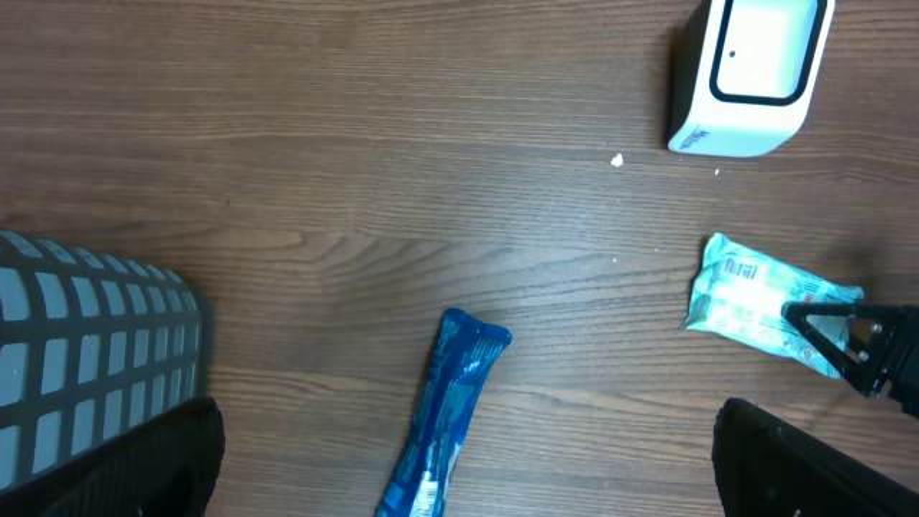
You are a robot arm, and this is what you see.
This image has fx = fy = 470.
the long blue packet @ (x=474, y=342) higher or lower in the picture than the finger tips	higher
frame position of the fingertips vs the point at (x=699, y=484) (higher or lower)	higher
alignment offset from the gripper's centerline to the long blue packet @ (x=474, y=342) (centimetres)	right: 1.0, down: 15.2
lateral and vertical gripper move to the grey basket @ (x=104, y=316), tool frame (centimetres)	left: 19.8, down: 6.8
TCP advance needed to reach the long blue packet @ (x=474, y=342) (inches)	9.4
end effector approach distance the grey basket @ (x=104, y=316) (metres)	0.145
